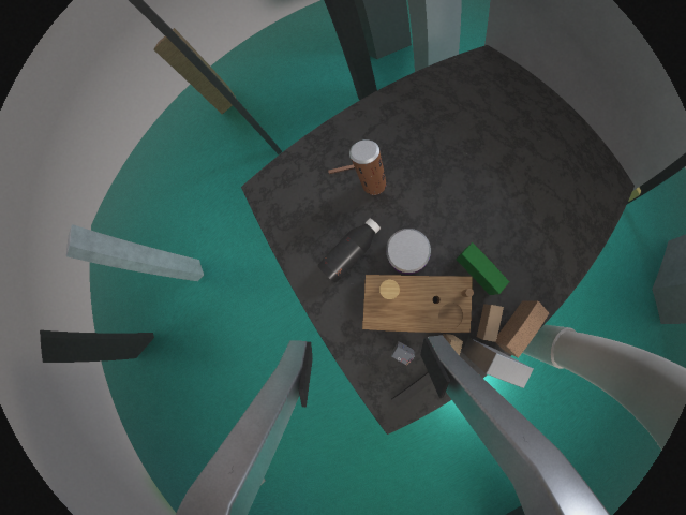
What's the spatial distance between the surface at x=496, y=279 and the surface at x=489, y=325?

84 mm

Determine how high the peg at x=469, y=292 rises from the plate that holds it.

32 mm

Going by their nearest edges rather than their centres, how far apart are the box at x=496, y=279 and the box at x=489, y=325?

20 mm

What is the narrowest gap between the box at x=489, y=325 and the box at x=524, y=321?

12 mm

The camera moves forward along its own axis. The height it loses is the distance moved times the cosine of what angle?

18°

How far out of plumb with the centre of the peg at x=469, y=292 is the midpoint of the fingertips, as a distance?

135 mm

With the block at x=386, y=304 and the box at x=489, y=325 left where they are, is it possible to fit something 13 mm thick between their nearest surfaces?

yep

